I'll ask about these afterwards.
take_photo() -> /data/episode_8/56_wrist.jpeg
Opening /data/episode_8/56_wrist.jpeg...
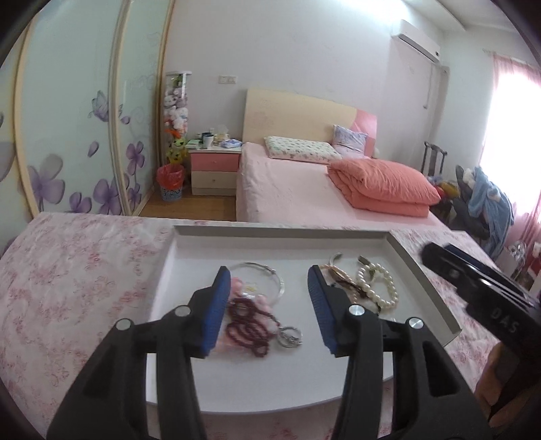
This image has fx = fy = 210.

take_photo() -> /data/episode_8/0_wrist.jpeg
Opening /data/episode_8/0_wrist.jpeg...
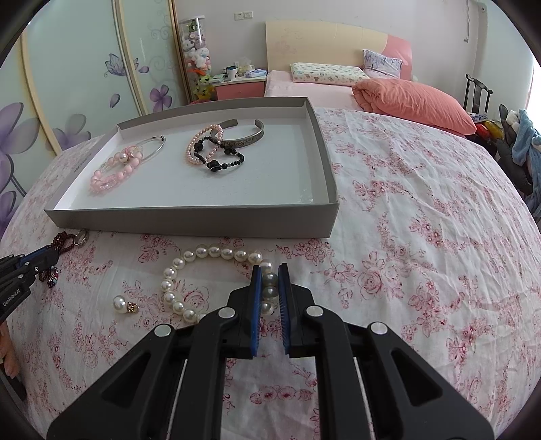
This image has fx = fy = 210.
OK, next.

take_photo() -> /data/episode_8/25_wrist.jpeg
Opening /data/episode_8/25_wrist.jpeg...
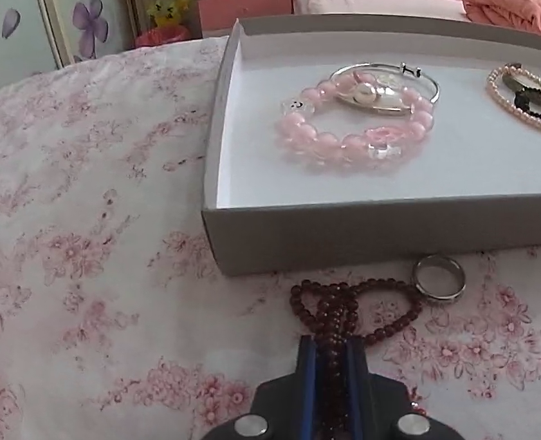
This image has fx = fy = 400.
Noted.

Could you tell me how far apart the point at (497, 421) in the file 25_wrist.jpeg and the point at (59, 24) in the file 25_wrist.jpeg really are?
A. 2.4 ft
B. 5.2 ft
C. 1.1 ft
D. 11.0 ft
B. 5.2 ft
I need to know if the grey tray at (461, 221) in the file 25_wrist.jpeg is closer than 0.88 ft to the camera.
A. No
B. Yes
B. Yes
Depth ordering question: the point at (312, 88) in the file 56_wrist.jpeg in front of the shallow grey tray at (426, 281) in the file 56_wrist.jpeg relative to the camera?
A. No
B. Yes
A. No
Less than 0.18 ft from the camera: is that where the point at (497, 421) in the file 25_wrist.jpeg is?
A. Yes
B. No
B. No
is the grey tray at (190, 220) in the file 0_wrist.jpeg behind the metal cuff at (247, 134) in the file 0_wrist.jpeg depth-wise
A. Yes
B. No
B. No
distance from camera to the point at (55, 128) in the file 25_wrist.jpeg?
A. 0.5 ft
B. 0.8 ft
B. 0.8 ft
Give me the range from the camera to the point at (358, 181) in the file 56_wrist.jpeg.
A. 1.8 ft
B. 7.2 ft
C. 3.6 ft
C. 3.6 ft
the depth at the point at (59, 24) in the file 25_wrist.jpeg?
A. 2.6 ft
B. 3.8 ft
B. 3.8 ft
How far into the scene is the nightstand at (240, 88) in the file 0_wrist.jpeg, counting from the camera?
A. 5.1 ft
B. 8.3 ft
A. 5.1 ft
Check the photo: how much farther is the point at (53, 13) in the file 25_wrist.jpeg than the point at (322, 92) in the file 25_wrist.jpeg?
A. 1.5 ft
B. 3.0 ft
B. 3.0 ft
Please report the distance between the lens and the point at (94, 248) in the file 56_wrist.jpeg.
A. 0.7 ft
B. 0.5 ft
A. 0.7 ft
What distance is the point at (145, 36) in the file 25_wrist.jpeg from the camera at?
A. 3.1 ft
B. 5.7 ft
B. 5.7 ft
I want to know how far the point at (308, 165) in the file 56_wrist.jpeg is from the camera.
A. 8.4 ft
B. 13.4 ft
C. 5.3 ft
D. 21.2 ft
C. 5.3 ft
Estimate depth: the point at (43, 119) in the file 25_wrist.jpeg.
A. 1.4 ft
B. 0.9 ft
B. 0.9 ft
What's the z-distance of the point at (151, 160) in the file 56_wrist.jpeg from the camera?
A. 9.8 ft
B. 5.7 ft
B. 5.7 ft
